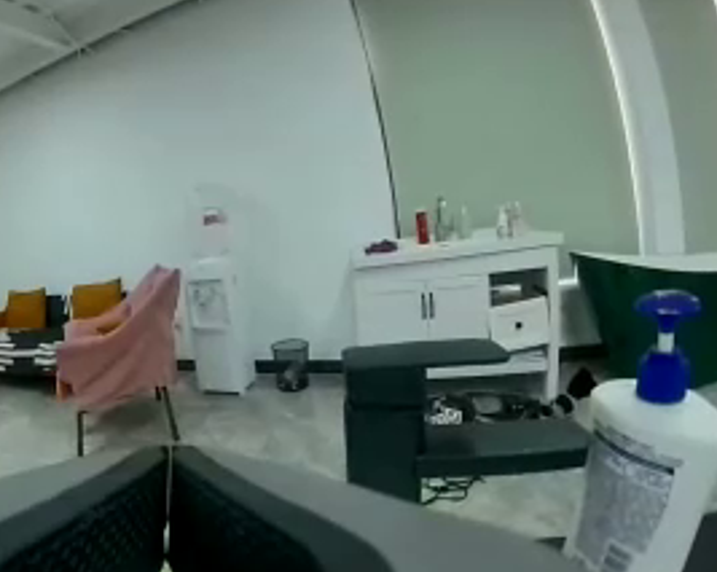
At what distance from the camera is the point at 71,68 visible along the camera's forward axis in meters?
2.315

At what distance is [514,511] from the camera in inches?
52.53

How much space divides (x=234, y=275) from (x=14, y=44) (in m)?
2.568

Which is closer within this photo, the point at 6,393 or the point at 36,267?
the point at 6,393

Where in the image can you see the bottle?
(653, 476)

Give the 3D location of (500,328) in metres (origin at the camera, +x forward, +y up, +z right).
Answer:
(2.006, -0.196, 0.656)

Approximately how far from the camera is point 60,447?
1.555 metres

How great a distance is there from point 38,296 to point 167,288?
5.735ft

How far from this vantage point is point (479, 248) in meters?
1.970

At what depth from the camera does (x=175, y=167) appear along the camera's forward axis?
2422 millimetres

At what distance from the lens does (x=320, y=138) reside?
2.365m

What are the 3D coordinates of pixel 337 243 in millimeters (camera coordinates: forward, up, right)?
(2456, 250, -119)

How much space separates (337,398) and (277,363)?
0.397 metres

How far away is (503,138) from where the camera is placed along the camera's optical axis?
93.87 inches

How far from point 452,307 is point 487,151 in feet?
3.191

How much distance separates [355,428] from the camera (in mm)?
245

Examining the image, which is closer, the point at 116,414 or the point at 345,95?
the point at 116,414

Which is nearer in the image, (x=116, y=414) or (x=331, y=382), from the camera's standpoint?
(x=116, y=414)
